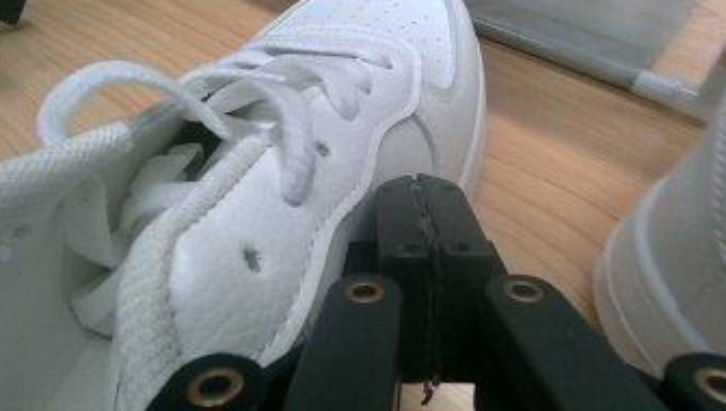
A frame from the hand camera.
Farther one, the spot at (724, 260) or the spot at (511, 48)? spot at (511, 48)
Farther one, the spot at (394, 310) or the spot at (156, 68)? spot at (156, 68)
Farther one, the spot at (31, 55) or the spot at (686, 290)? spot at (31, 55)
